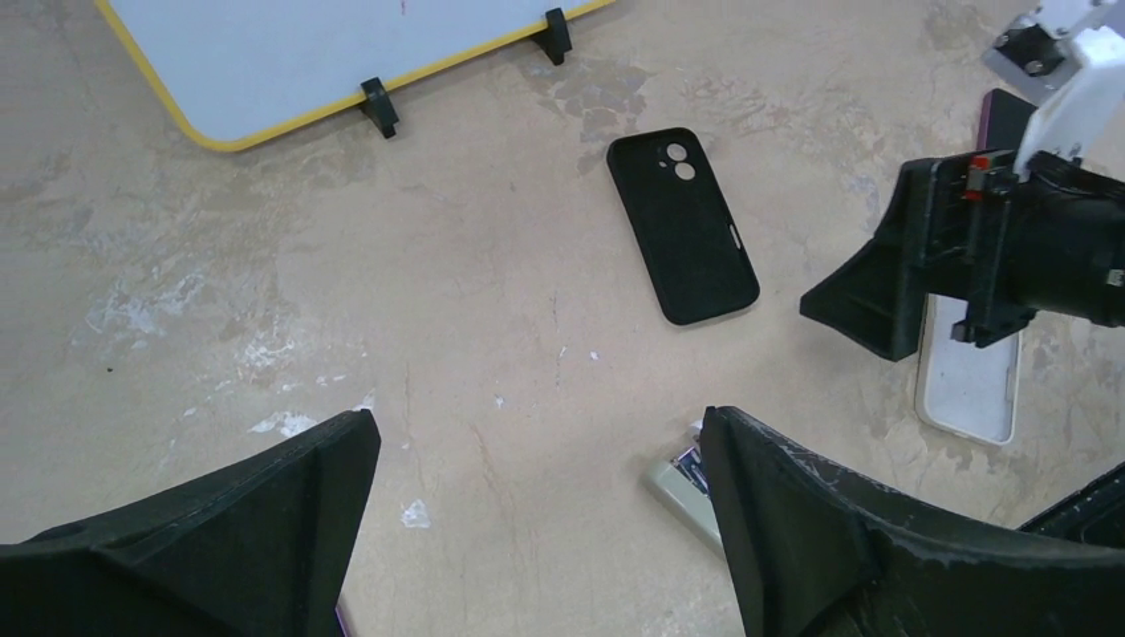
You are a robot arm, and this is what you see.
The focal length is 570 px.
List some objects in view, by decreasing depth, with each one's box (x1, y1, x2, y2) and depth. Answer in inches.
black phone case: [608, 127, 760, 325]; 16.5 in
white board: [96, 0, 613, 150]; 13.5 in

